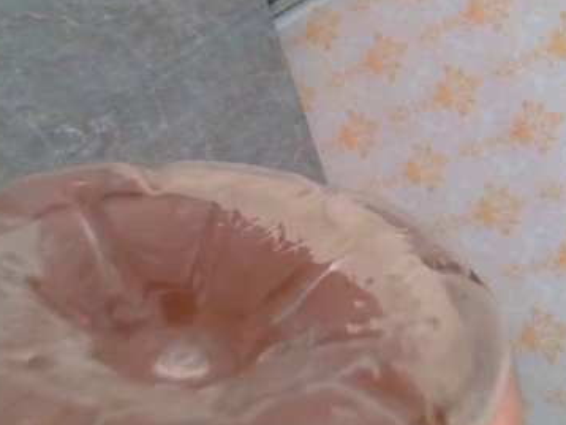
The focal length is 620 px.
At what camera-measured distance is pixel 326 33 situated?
796 mm

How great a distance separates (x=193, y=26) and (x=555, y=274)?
17.66 inches

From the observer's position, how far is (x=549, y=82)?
26.49 inches

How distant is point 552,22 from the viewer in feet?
2.197

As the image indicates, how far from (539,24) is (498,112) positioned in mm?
96

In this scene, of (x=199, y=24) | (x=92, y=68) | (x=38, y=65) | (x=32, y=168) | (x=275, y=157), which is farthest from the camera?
(x=275, y=157)

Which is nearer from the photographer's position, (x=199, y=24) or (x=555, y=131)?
(x=199, y=24)

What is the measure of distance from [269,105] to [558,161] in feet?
1.000

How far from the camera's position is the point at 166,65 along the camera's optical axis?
1.756 ft

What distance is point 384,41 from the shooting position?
758 millimetres

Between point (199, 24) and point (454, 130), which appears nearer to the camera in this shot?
point (199, 24)

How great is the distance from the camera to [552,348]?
675 mm

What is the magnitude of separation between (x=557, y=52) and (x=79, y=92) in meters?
0.489

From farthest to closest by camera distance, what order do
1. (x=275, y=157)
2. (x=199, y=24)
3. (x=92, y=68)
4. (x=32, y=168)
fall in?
(x=275, y=157), (x=199, y=24), (x=92, y=68), (x=32, y=168)

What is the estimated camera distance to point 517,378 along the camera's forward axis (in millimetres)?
693

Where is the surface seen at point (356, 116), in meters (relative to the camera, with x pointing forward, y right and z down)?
(0.778, 0.088, -0.117)

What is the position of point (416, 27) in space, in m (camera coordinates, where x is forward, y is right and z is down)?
(0.738, 0.151, -0.211)

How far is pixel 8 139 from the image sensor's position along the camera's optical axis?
366 mm

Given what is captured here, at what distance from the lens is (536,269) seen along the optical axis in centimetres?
68.2

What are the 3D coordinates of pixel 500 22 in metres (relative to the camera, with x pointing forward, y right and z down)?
(0.695, 0.230, -0.202)

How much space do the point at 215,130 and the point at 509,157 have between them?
0.328 m

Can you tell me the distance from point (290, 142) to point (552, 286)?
1.032ft

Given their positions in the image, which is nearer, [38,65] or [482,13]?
[38,65]
